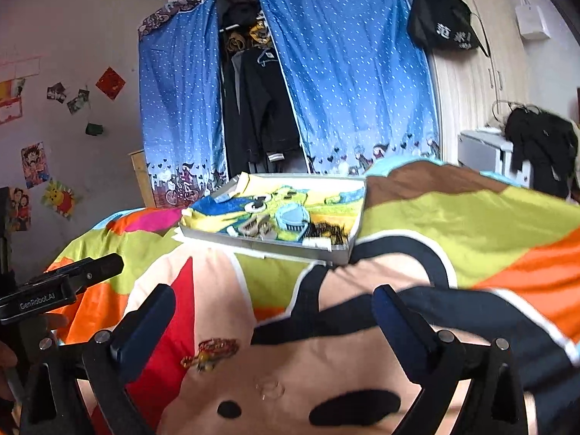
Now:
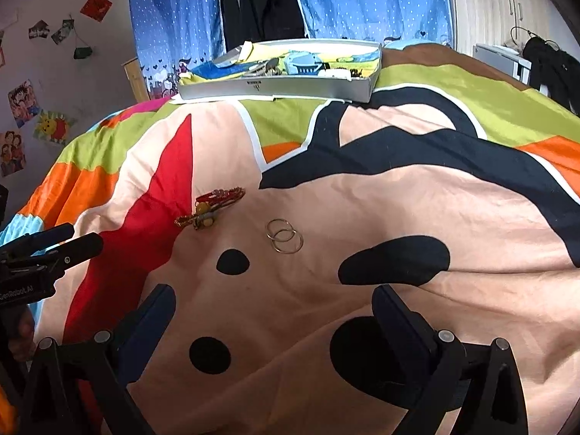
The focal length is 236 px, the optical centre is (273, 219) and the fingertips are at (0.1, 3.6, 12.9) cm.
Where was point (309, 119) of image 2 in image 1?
[293, 284]
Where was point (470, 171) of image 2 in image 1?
[432, 322]
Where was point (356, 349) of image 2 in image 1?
out of view
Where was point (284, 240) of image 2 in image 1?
[270, 389]
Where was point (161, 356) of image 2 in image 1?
out of view
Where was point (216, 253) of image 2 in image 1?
[215, 398]
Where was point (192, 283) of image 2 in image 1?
[196, 422]
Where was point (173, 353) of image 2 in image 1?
out of view
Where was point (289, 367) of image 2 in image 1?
out of view
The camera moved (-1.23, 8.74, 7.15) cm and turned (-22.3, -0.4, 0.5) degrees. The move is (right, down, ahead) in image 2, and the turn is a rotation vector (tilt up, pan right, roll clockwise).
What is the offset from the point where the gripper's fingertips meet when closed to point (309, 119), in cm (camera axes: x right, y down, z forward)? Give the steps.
Same point in image 1: (293, 284)
Lens distortion: too large to triangulate
Depth by eye ≈ 28.4 cm
Right of the camera ≈ 4.6 cm
Down from the camera ≈ -13.0 cm
Offset = (right, down, depth) − fingertips = (4.6, -13.0, 28.4) − (0.1, 3.6, 12.9) = (4.5, -16.6, 15.5) cm
Between the fingers? no
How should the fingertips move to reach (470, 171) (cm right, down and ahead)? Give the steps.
Same point in image 1: (432, 322)
Lens distortion: too large to triangulate
Depth by eye ≈ 18.8 cm
Right of the camera ≈ 21.5 cm
Down from the camera ≈ -5.2 cm
Offset = (right, down, depth) − fingertips = (21.5, -5.2, 18.8) − (0.1, 3.6, 12.9) = (21.4, -8.8, 5.9) cm
Between the fingers? no
